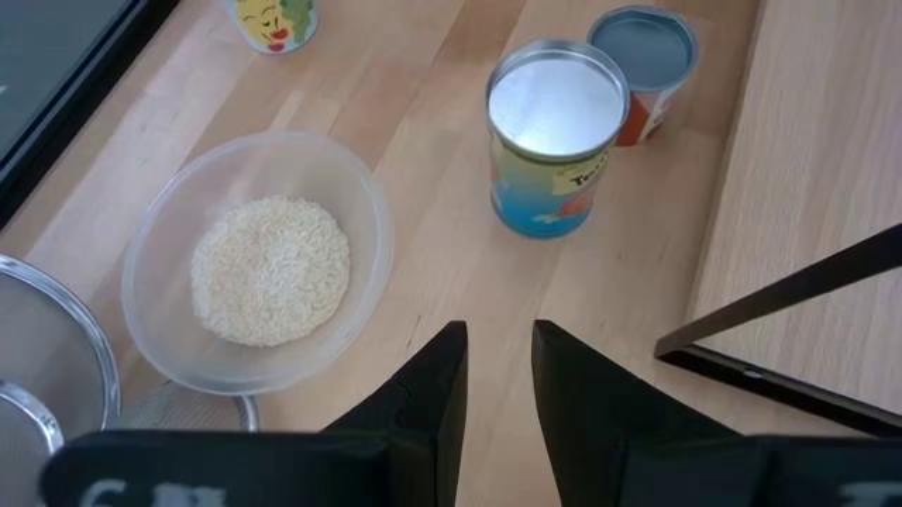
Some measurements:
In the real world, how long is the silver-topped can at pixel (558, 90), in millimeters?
110 mm.

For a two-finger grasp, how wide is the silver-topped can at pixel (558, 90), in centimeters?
5.5 cm.

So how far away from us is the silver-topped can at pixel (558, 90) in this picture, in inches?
8.6 in.

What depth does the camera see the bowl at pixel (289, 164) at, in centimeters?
29.4 cm.

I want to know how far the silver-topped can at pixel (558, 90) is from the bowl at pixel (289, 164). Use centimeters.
17.5 cm.

